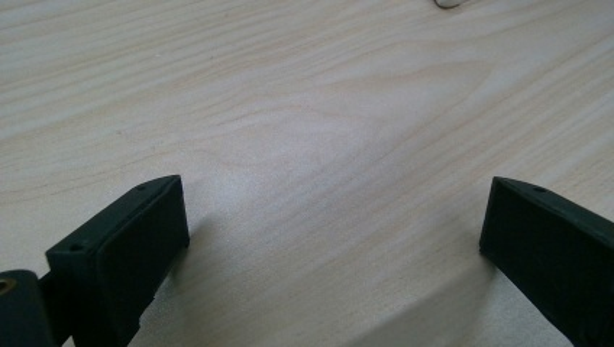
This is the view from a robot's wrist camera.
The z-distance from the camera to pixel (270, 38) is 5.5 inches.
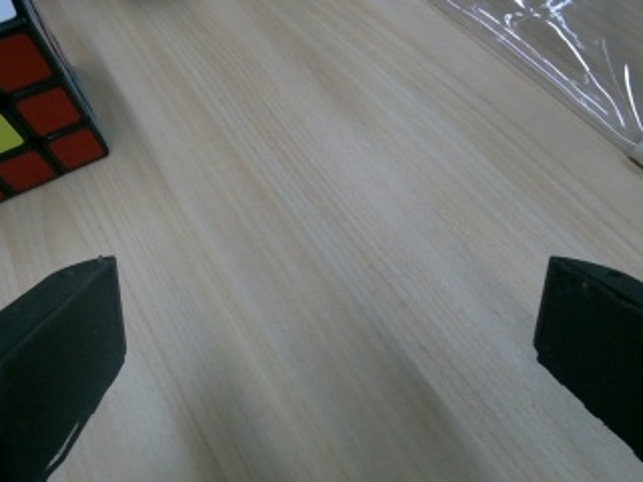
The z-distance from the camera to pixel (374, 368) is 5.1 inches.
